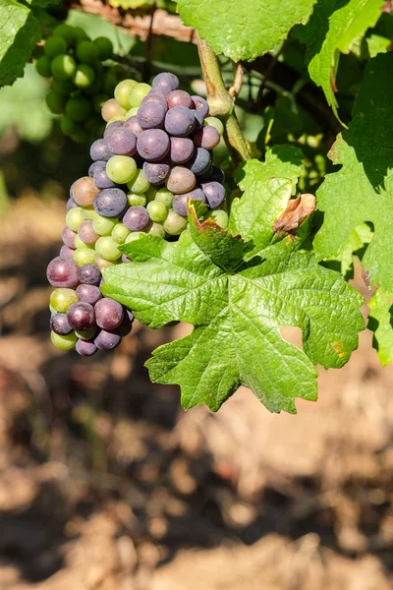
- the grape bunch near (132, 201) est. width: 0.068 metres
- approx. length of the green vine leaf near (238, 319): 0.114 metres
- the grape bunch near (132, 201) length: 0.126 metres
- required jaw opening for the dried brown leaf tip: 0.010 metres
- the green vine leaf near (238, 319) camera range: 0.460 metres
